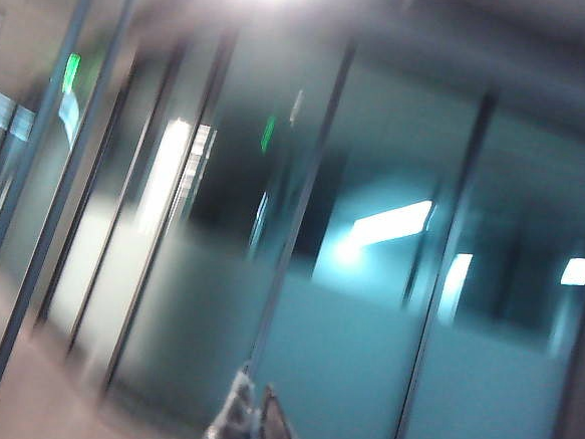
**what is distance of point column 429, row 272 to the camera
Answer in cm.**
251.0 cm

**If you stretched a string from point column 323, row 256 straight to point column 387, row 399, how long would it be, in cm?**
84.6 cm

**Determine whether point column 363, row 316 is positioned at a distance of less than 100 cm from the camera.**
no

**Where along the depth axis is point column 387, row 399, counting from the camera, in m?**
2.458 m

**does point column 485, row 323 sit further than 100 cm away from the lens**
yes

